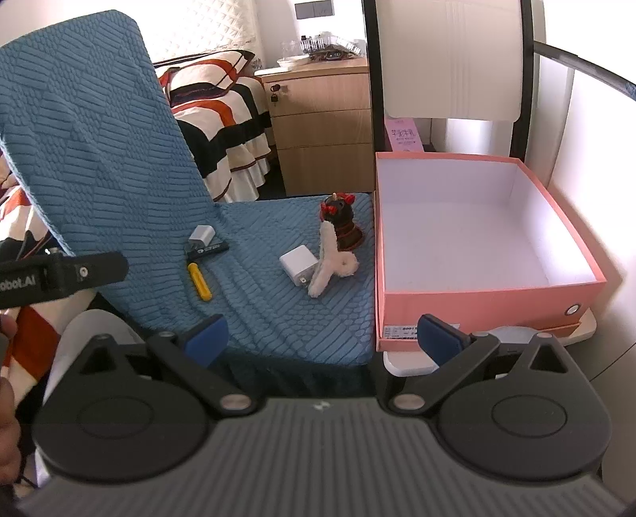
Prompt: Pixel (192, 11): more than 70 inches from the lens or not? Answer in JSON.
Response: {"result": false}

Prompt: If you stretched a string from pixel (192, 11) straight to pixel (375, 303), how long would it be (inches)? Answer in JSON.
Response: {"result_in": 58}

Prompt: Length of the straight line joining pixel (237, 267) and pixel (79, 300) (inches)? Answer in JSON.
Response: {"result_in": 12}

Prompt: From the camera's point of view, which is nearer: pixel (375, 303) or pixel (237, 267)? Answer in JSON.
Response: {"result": "pixel (375, 303)"}

